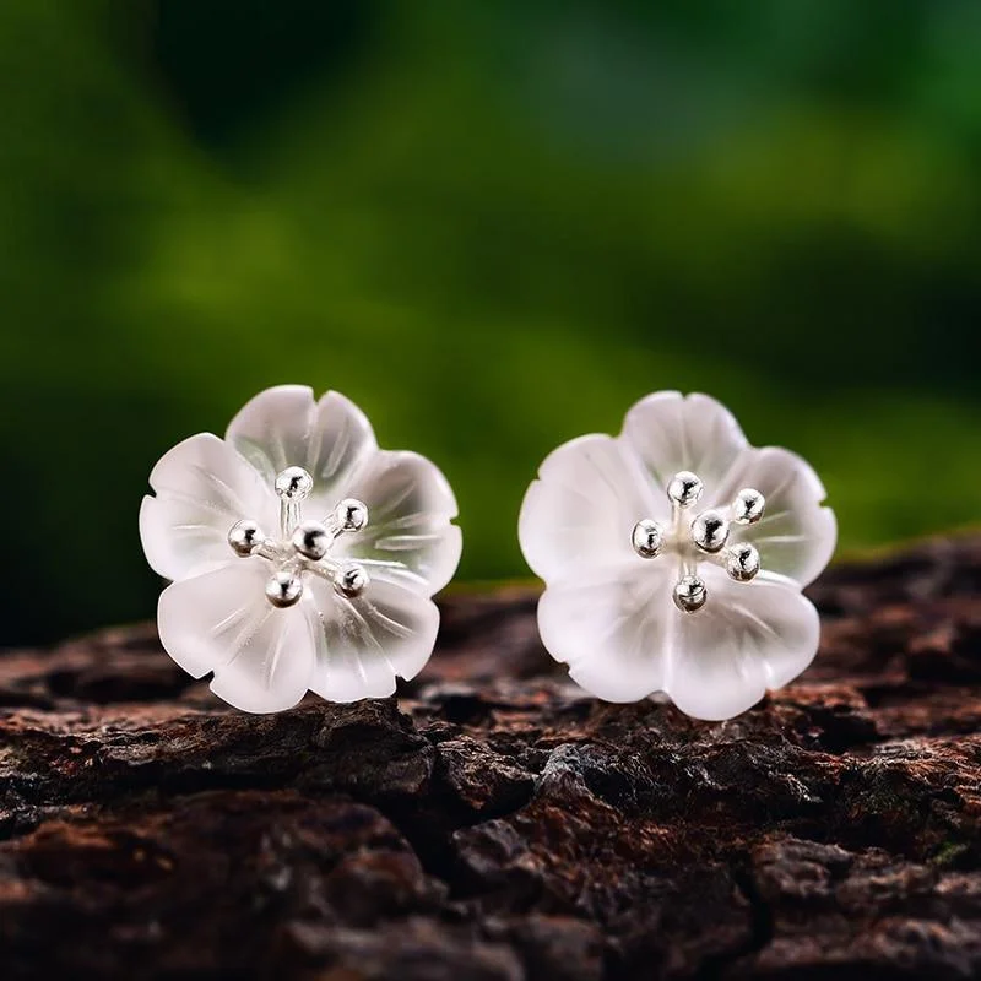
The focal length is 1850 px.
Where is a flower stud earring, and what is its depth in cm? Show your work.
Pixel: (678, 558)
Edge pixels: (590, 435), (771, 688)
Size in the image = √((771 - 590)² + (688 - 435)²) = 311 px
Actual size ≈ 1.2 cm
Depth = focal length × actual size / size in the image = 1850 × 1.2 / 311 = 7.1 cm
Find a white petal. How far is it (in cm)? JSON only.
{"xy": [238, 637], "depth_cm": 6.9}
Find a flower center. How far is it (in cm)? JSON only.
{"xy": [303, 542], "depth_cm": 6.8}
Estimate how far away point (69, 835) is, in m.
0.06
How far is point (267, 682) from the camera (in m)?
0.07
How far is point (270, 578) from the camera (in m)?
0.07
